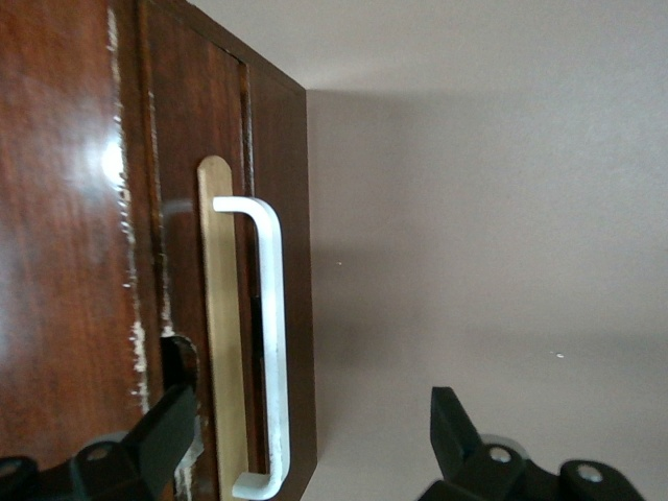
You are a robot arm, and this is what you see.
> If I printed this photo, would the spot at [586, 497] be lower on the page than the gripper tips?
Yes.
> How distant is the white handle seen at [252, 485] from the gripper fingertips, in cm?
It's 9.1 cm.
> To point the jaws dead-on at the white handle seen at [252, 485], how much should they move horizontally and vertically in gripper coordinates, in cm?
Shift 3.6 cm to the left and 6.8 cm down.
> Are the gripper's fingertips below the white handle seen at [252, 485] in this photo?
No.
